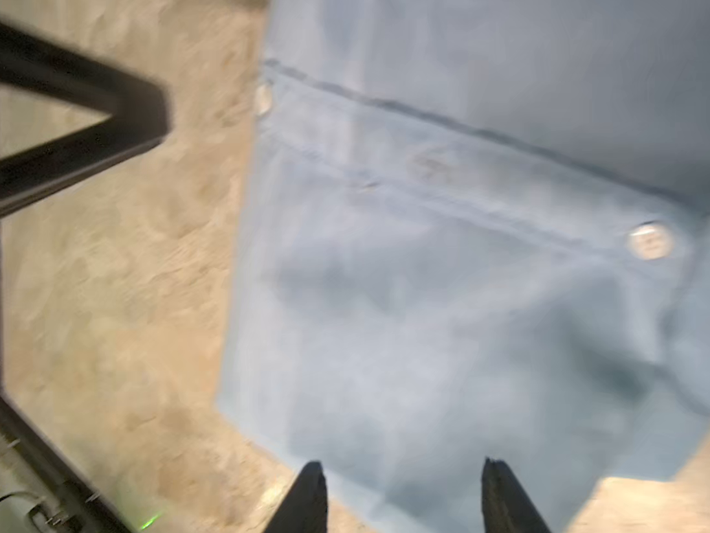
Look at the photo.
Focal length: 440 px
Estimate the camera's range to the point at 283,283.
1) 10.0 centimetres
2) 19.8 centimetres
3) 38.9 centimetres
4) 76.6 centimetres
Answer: 2)
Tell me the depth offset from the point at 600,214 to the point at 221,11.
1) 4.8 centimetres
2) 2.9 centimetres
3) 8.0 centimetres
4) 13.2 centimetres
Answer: 4)
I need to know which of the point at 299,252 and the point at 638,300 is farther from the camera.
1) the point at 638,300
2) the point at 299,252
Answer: 2)
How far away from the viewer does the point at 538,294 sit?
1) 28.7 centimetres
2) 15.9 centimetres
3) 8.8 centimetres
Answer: 2)
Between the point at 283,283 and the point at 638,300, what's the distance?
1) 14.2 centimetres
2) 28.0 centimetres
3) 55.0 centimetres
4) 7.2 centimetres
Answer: 1)
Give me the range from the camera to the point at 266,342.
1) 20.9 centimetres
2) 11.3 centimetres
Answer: 1)
